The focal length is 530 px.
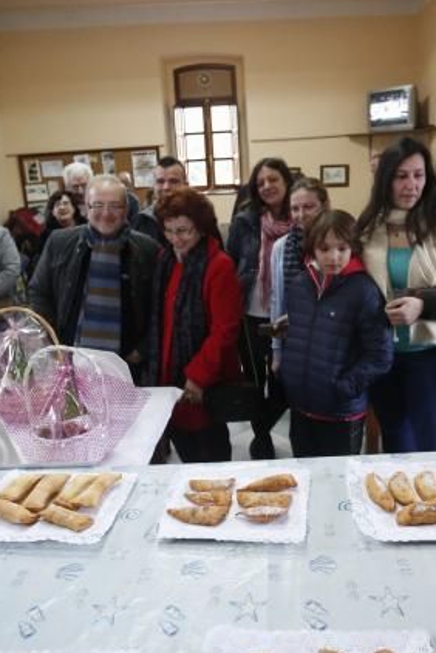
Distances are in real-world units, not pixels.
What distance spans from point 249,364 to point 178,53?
17.9 feet

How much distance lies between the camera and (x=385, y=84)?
6588 millimetres

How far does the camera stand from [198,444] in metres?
2.06

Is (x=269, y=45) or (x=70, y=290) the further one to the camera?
(x=269, y=45)

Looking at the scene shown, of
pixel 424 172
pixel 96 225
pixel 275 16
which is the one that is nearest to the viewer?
pixel 424 172

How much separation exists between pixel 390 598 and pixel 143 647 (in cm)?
41

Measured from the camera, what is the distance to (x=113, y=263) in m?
2.04

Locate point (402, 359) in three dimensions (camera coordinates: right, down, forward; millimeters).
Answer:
(634, 110, 1779)

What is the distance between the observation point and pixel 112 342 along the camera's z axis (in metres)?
2.08

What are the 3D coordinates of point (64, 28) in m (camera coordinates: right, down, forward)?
(-1.96, -3.82, 6.59)

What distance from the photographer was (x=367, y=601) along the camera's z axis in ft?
2.98

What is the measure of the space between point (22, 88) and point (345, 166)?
4379 millimetres

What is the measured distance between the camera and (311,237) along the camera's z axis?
5.46 ft

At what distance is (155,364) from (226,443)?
16.9 inches

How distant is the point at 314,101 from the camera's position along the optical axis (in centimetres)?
659

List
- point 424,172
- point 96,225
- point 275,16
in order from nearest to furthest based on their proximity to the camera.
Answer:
point 424,172 < point 96,225 < point 275,16

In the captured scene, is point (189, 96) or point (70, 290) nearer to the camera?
point (70, 290)

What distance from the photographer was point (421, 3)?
6165 mm

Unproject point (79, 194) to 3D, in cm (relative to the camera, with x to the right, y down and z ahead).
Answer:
(-96, -93, 368)

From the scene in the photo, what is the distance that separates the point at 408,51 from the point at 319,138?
5.25 ft

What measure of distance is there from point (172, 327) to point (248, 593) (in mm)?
1128

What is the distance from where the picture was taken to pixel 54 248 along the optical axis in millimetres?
2141
